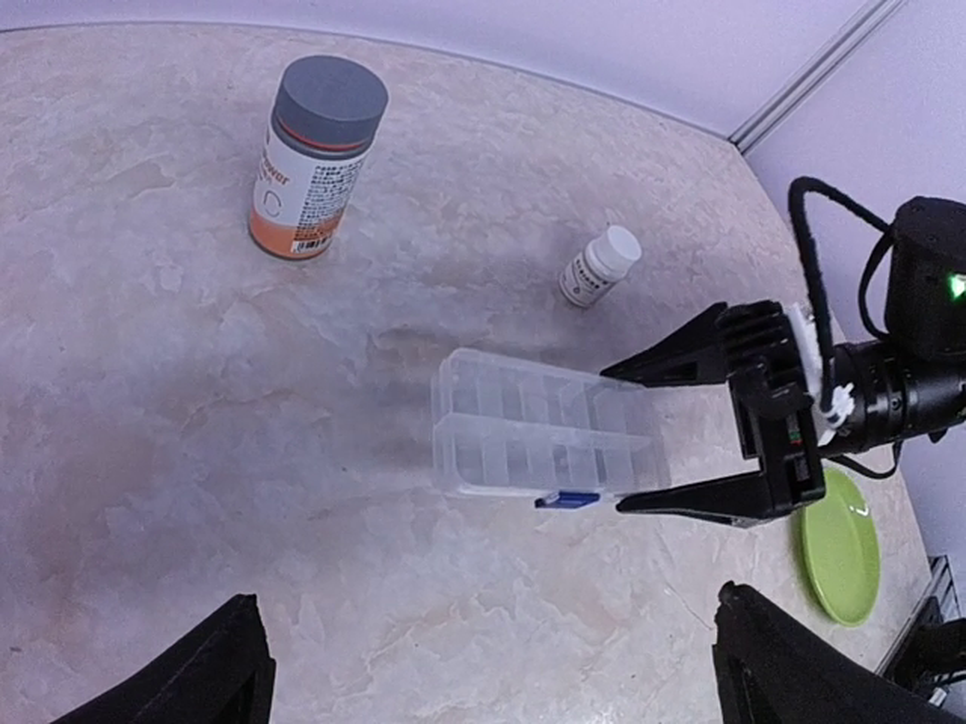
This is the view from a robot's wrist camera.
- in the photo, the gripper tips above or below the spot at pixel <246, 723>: Above
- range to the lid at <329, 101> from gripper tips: 212 millimeters
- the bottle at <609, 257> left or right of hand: Right
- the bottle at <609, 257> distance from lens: 340 millimeters
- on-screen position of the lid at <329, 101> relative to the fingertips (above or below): Above
